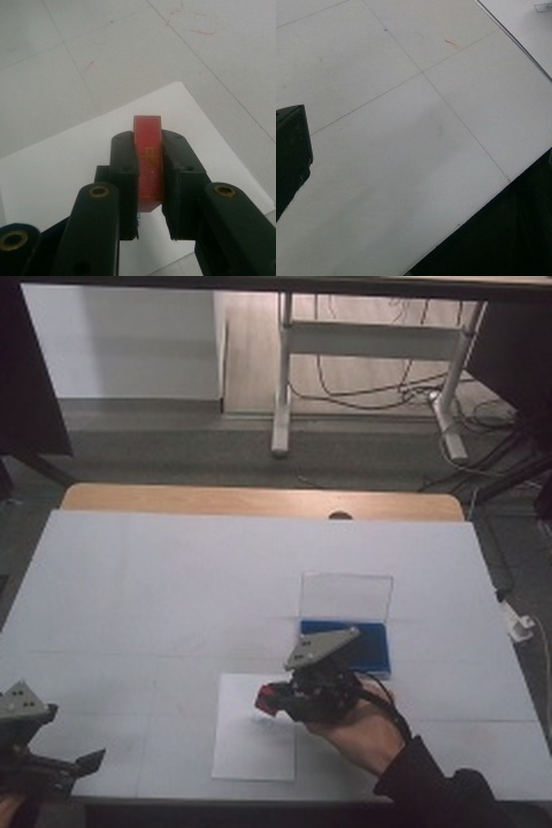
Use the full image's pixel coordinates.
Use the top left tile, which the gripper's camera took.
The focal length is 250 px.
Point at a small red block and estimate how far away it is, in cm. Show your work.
Position in the image: (147, 151)
Endpoints: (147, 115), (151, 211)
Size in the image = √((151 − 147)² + (211 − 115)²) = 96 px
Real size ≈ 4.0 cm
Distance from the camera = focal length × real size ÷ size in the image = 250 × 4.0 ÷ 96 = 10.4 cm
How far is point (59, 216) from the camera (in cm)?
15.4
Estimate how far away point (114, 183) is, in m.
0.078
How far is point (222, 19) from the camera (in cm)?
21.8
